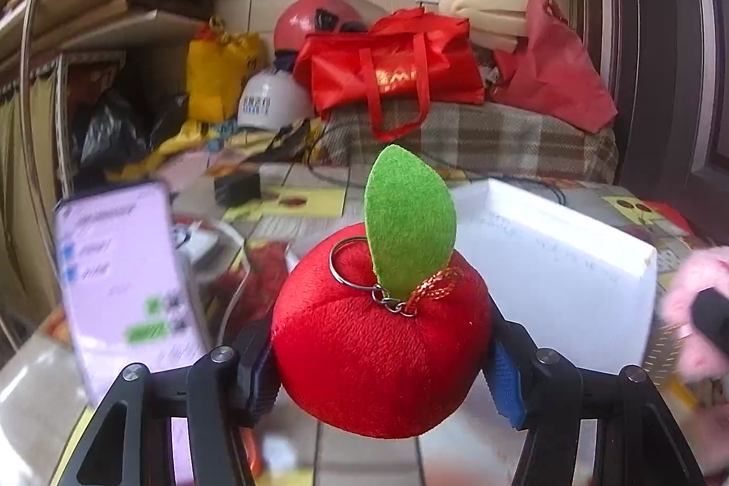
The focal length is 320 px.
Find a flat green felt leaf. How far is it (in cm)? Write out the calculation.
Pixel: (408, 234)
Edge pixels: (410, 152), (410, 294)
Span in the image = 294 - 152 = 142 px
Physical span ~ 3.9 cm
Depth = focal length * physical span / span in the image = 320 * 3.9 / 142 = 8.8 cm
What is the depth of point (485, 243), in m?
0.341
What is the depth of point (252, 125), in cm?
73.0
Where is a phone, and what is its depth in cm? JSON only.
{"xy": [125, 287], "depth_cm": 11.2}
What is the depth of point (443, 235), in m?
0.084
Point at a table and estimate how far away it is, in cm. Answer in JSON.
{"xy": [366, 476], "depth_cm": 12.1}
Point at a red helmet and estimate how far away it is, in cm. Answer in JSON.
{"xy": [309, 17], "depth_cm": 65.5}
